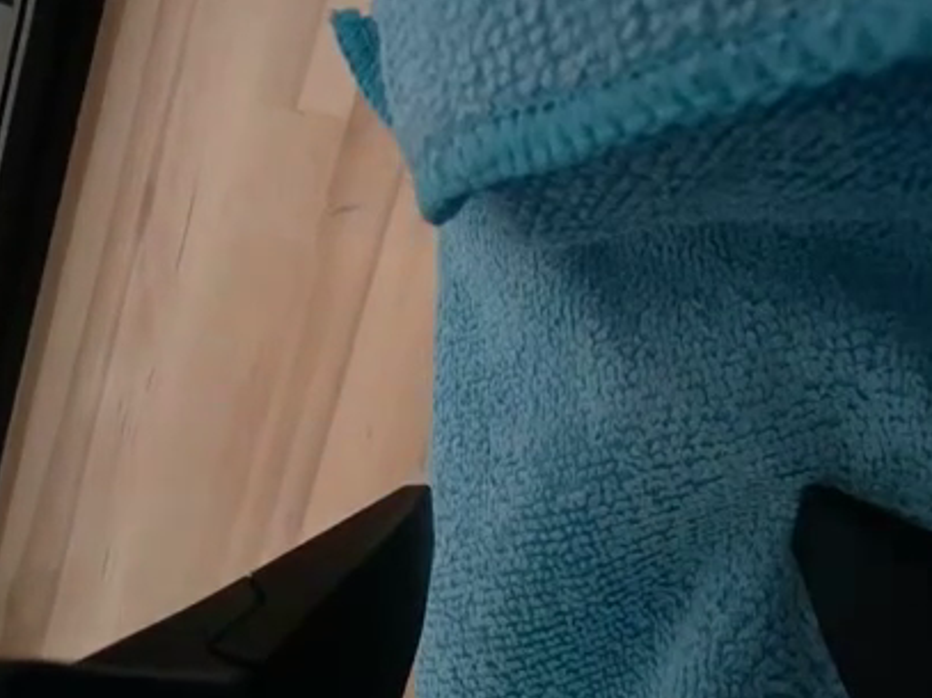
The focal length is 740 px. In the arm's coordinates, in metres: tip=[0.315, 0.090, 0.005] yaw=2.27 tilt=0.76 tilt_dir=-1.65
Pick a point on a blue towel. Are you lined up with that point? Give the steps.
Blue towel: pixel (715, 300)
Where the gripper would land if it went straight down: (662, 527)
Gap right in the picture ≈ 0.012 m
Gap up in the picture ≈ 0.033 m
Picture right, in the arm's axes = (cos(yaw), sin(yaw)) = (cos(2.27), sin(2.27)) = (-0.644, 0.765)
Picture up, in the arm's axes = (-sin(yaw), cos(yaw)) = (-0.765, -0.644)
Move = gap right * picture right + gap up * picture up = 0.012 * (-0.644, 0.765) + 0.033 * (-0.765, -0.644) = (-0.033, -0.012) m
Goal = tip + move = (0.315, 0.090) + (-0.033, -0.012) = (0.282, 0.078) m
Distance to move = sqrt((-0.033)^2 + (-0.012)^2) = 0.035 m
Lined up (within 0.02 m)? 0.035 >= 0.02, so no
